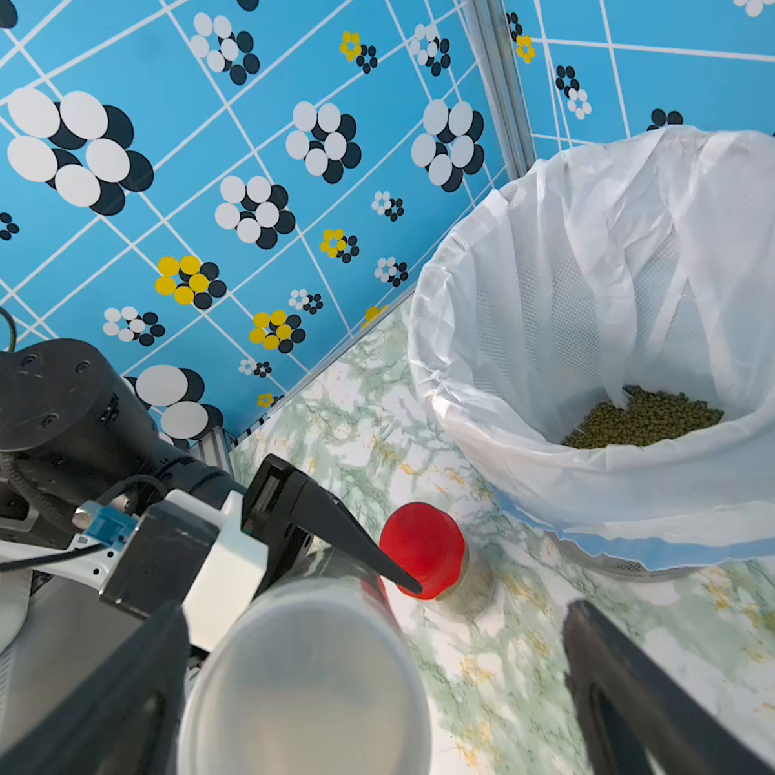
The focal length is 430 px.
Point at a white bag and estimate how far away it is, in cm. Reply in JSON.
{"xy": [682, 259], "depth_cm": 31.8}
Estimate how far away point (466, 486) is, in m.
0.508
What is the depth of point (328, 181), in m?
0.657
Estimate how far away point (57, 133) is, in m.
0.507
